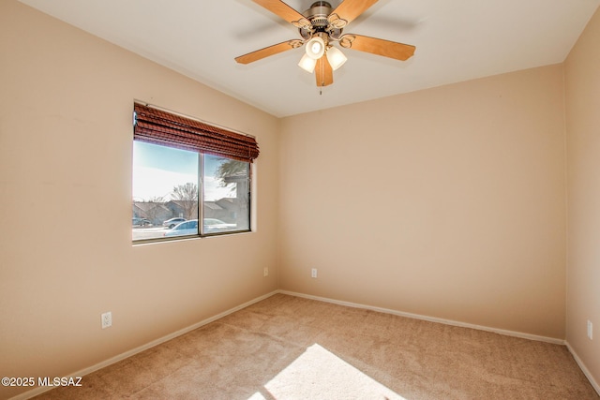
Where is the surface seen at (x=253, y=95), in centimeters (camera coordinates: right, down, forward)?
(-54, -122, 333)

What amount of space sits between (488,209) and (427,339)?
1.38m

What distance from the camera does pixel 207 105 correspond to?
119 inches

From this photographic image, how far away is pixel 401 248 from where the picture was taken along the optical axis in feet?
10.5

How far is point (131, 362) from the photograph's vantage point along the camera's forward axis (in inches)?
87.6

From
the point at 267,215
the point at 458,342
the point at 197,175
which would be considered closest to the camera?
the point at 458,342

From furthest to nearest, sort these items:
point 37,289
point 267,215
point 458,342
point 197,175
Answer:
1. point 267,215
2. point 197,175
3. point 458,342
4. point 37,289

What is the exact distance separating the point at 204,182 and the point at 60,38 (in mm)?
1583

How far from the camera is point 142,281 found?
2426mm

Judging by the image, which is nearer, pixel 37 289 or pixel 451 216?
pixel 37 289

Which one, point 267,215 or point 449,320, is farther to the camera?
point 267,215

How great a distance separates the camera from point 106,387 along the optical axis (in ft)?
6.28

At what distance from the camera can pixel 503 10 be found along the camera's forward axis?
1.89 m

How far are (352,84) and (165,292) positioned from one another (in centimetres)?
275

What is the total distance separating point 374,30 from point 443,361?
2.60 meters

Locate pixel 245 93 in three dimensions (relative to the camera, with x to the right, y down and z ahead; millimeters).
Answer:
(-630, -1227, 3283)

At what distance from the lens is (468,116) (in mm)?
2898

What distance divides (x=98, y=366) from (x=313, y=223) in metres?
2.56

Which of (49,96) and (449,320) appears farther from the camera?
(449,320)

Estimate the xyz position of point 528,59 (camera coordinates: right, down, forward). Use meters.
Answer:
(2.00, -1.23, 2.50)

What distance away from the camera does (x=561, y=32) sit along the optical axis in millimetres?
2115

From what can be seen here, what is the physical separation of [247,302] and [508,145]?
3.28m

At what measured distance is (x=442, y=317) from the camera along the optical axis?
9.82 ft
